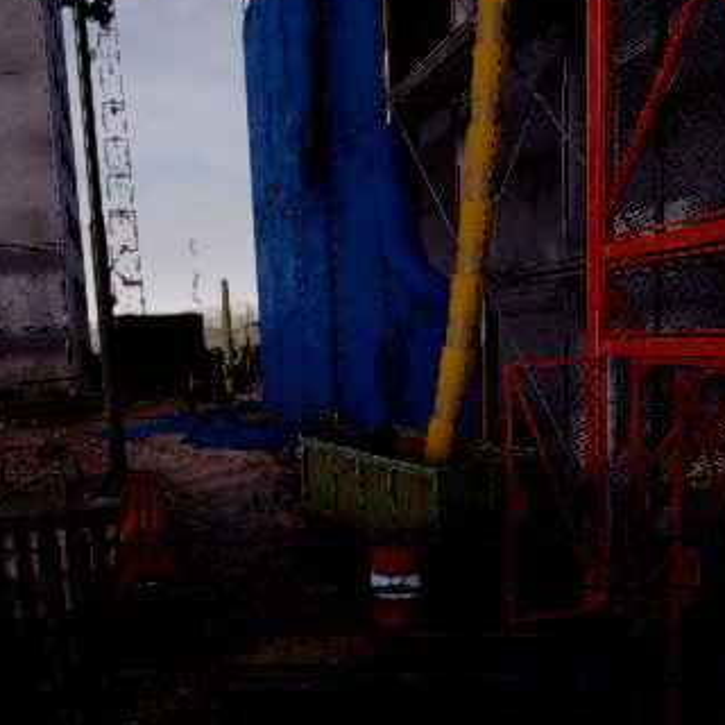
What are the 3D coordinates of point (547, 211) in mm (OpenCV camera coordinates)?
(4894, -3968, 21116)

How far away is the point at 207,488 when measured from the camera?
51.8ft

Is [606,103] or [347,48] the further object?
[347,48]

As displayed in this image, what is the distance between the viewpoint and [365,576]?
31.6 feet

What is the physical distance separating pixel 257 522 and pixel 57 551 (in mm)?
11124

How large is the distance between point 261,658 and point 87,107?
39.1 feet

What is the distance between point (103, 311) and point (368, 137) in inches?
278

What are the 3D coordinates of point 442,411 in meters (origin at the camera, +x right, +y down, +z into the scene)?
(1.06, 0.73, 10.23)

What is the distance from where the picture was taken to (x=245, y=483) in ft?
53.0

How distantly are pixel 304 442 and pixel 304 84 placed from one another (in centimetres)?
1234

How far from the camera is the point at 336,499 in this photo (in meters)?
10.5

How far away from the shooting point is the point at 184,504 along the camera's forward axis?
14.3 m

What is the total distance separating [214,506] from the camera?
14009mm

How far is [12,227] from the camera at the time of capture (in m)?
34.9

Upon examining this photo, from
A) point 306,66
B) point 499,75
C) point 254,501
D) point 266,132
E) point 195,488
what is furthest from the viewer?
point 266,132

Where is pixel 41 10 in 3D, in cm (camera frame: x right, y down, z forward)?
(-1567, -1681, 3546)

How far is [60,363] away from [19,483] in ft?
70.5

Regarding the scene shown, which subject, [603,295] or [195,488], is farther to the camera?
[195,488]

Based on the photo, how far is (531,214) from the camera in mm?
21871

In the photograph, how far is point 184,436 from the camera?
24843 mm

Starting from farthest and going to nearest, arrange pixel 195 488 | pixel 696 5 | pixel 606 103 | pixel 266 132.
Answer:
pixel 266 132 > pixel 195 488 > pixel 606 103 > pixel 696 5

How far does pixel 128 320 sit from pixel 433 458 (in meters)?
39.0

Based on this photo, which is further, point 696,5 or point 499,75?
point 499,75
